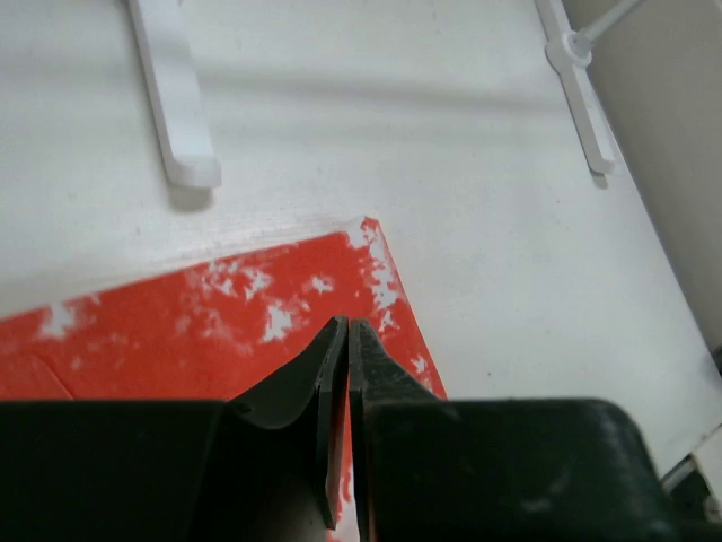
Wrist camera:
> Tell me how far into the scene the cloth near (169, 328) sits, measured from the camera.
Options: 9.3 inches | 17.9 inches
9.3 inches
> From the camera, how far is point (461, 132)?
Options: 26.4 inches | 17.9 inches | 12.2 inches | 8.3 inches
17.9 inches
> How far from the camera would you say point (158, 421) is?
Options: 1.3 inches | 2.3 inches
1.3 inches
> How far do you reckon point (461, 132) is from the cloth near (169, 328)?
Options: 13.7 inches | 24.6 inches
13.7 inches
> Tell me the distance from the camera to point (592, 151).
Options: 11.5 inches | 21.6 inches | 6.1 inches
21.6 inches
